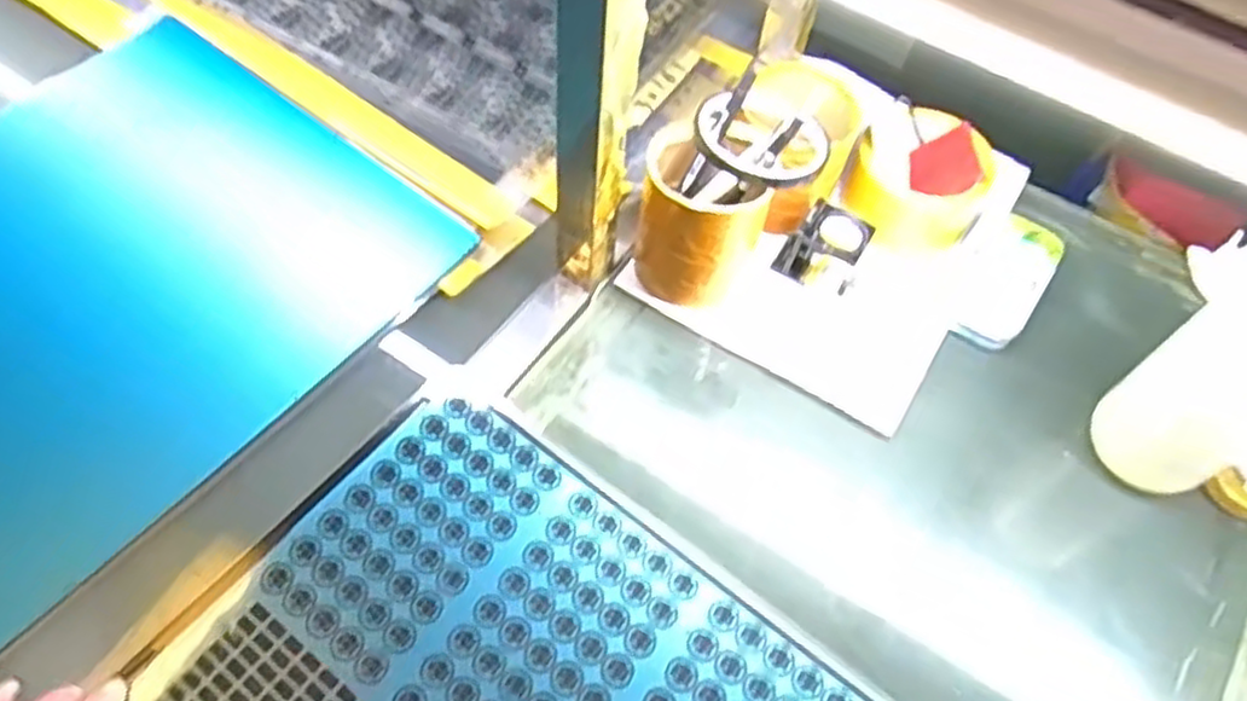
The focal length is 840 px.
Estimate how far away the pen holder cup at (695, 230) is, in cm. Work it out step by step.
Endpoints: (688, 121), (688, 307)
True size ≈ 12.4 cm
Size in the image = 307 - 121 = 186 px
Distance = focal length × true size / size in the image = 840 × 12.4 / 186 = 56.0 cm
